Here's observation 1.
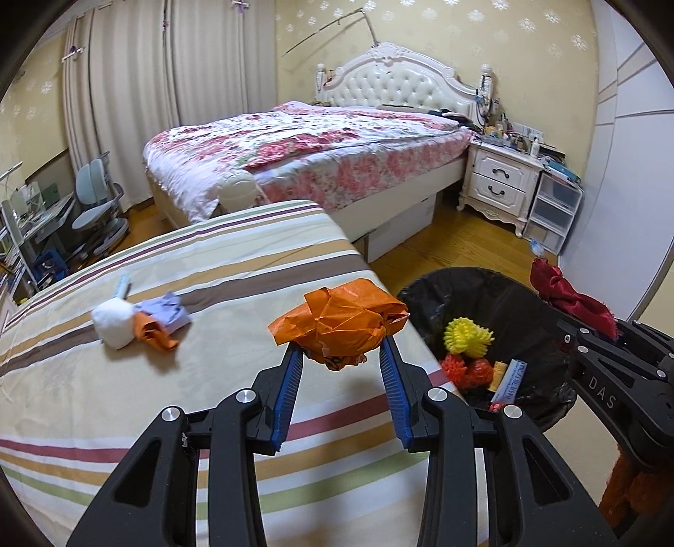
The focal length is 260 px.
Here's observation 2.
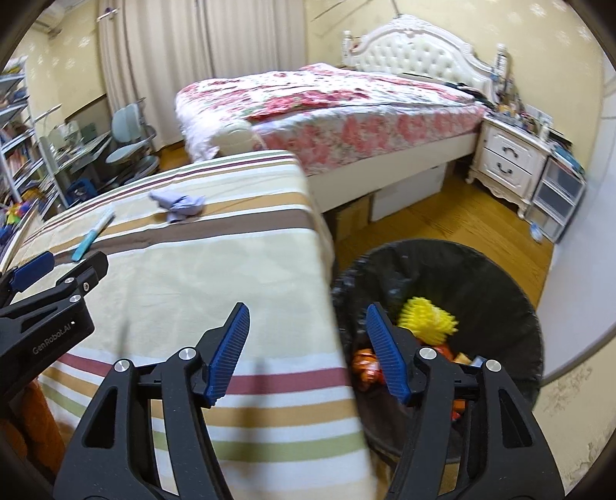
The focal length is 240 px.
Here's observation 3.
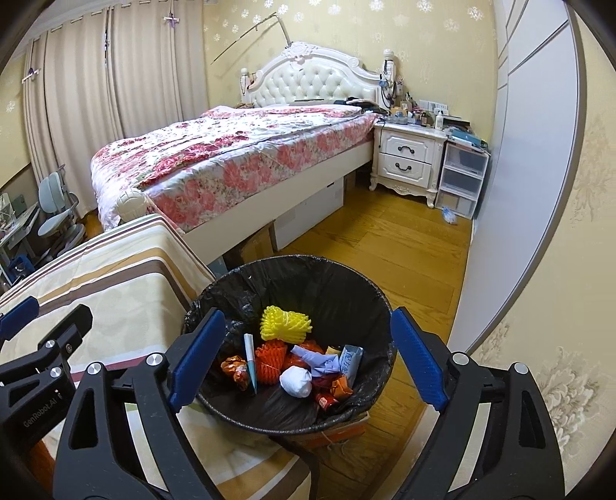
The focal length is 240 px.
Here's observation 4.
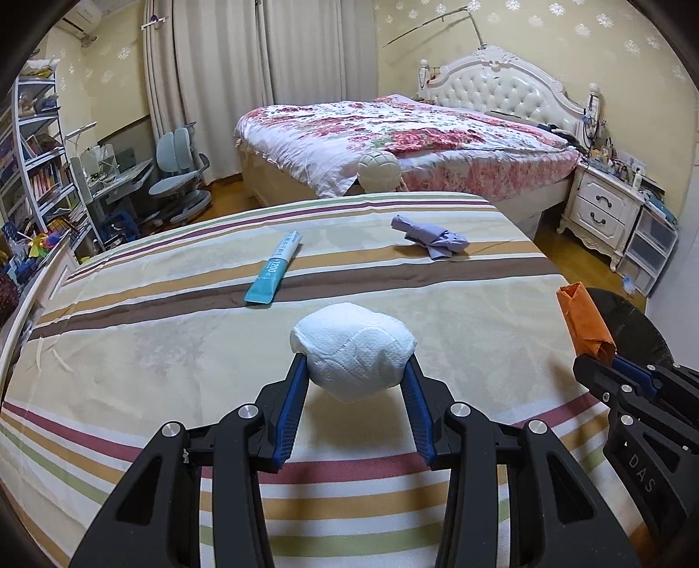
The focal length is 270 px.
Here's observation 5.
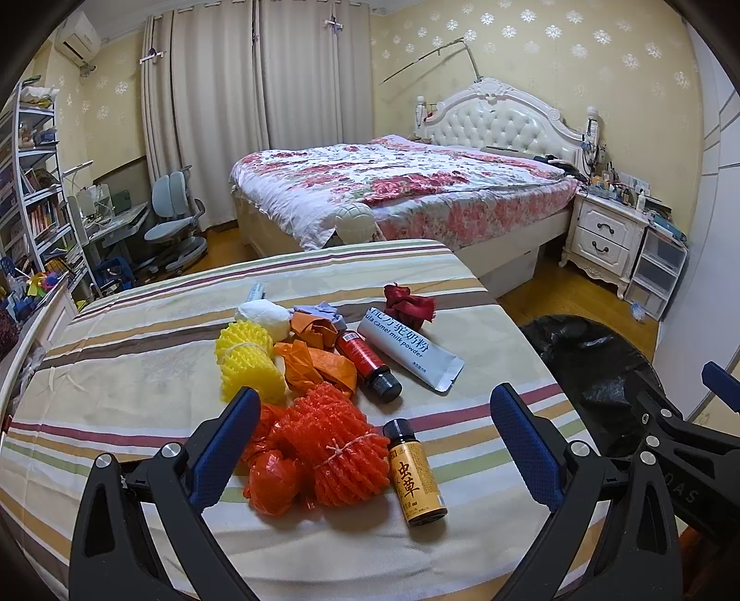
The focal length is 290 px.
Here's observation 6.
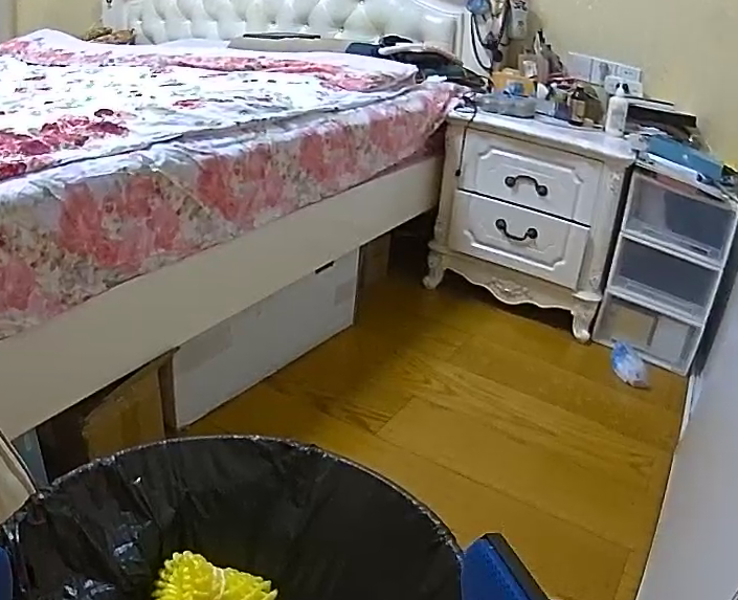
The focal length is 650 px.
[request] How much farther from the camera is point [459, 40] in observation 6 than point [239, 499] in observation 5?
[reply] 191.8 cm
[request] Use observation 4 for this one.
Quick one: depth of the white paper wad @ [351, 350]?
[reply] 10.7 cm
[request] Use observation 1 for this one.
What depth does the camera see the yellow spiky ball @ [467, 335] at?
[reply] 32.6 cm
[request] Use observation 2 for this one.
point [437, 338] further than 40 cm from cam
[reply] no
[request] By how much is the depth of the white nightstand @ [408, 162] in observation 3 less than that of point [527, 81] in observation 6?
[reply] 40.1 cm
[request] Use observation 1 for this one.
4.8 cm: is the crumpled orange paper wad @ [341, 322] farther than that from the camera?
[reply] yes
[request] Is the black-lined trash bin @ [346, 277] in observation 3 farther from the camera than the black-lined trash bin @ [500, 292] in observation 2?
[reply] yes
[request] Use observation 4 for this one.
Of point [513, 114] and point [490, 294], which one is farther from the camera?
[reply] point [513, 114]
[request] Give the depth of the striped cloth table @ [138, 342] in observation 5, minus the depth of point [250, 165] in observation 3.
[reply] -57.5 cm
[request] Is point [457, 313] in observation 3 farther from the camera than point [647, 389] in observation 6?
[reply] no
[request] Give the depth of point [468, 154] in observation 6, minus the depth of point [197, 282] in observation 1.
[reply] 155.7 cm
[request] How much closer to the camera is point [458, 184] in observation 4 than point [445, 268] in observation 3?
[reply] 41.5 cm
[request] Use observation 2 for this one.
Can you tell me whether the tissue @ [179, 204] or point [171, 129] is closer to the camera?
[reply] the tissue @ [179, 204]
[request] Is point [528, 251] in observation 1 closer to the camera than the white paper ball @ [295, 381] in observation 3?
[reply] no
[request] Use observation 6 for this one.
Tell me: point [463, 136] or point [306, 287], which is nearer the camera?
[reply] point [306, 287]
